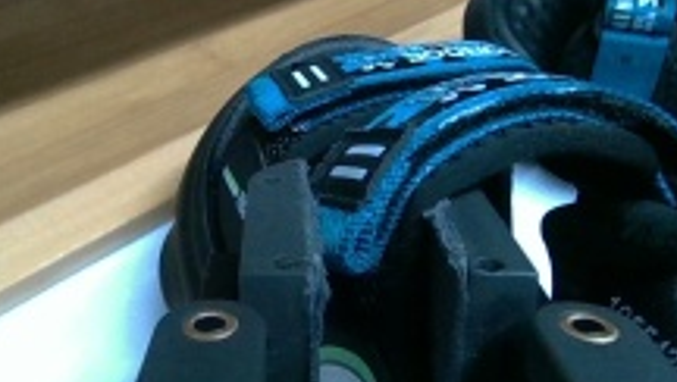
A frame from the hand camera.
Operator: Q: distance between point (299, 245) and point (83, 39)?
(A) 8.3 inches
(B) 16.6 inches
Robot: A
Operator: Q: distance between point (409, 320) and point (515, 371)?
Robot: 0.7 inches.
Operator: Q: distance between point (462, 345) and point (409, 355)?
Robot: 0.5 inches.
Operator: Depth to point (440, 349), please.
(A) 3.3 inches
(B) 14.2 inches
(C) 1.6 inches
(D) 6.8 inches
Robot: A
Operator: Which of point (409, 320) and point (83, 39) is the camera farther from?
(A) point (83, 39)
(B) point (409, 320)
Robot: A
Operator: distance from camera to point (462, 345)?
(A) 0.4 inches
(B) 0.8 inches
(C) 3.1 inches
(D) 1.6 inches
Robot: C
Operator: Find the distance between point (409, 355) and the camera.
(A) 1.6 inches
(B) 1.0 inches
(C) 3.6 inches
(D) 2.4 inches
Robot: C
